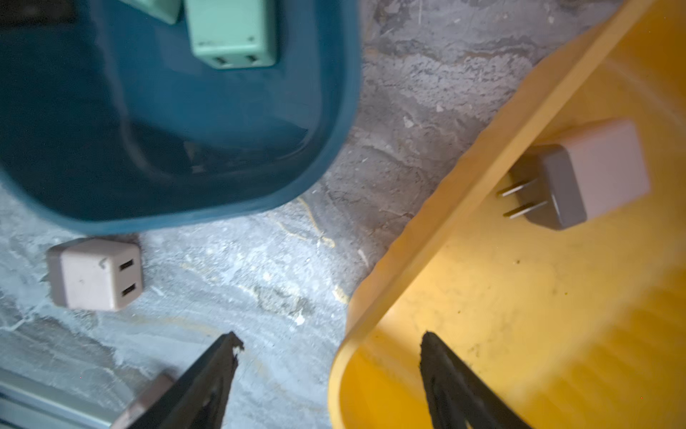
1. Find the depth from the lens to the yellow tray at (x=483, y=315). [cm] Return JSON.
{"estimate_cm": 16.4}
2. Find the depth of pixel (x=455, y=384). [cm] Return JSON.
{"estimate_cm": 7.1}
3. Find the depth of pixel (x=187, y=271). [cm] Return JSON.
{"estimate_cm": 17.9}
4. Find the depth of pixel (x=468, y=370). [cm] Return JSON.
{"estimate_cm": 7.4}
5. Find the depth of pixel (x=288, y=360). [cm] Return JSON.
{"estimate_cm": 18.6}
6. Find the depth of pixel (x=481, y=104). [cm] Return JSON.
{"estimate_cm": 14.2}
